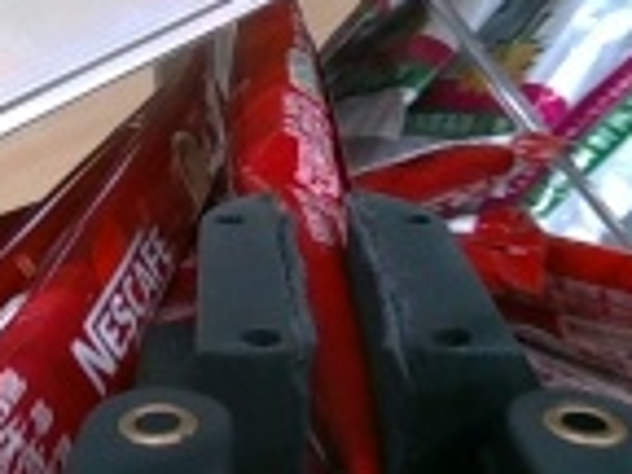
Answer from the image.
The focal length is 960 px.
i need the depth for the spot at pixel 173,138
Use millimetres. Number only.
157

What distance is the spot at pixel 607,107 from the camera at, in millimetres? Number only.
188

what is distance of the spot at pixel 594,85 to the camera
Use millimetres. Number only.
188

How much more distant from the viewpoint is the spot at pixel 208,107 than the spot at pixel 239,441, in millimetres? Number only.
85

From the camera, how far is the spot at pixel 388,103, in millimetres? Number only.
193

